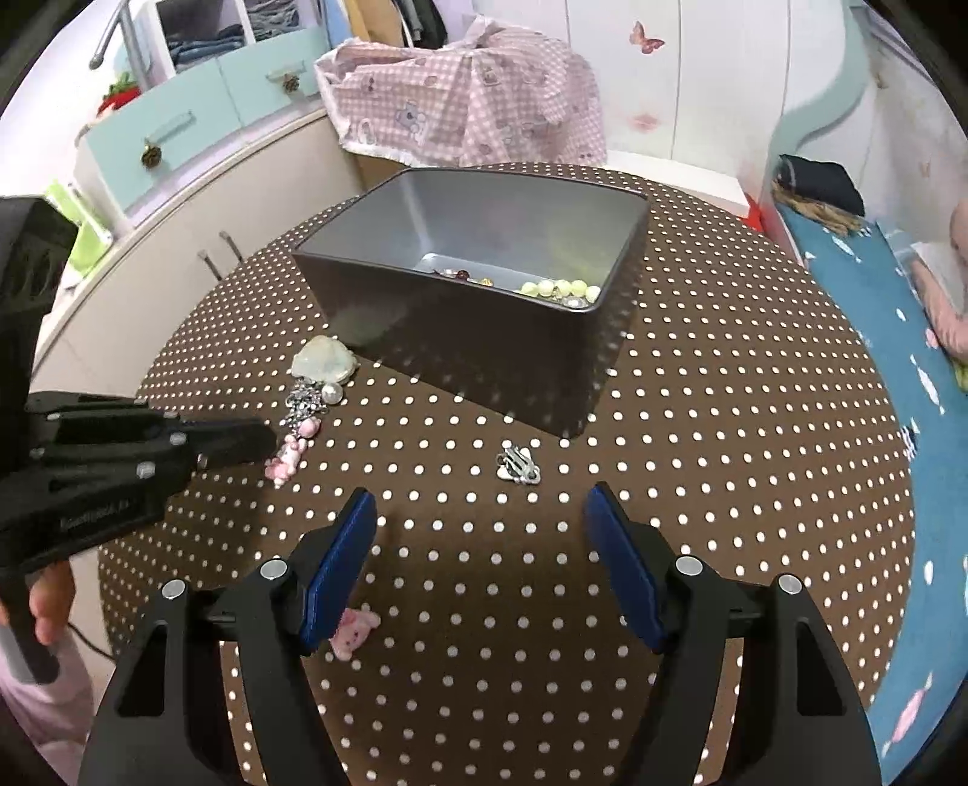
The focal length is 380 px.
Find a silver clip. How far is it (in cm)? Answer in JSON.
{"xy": [518, 464], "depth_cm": 14.7}
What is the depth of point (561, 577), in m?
0.12
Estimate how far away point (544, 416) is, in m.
0.15
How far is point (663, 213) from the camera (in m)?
0.25
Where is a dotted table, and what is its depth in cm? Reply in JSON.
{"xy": [695, 483], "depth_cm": 13.0}
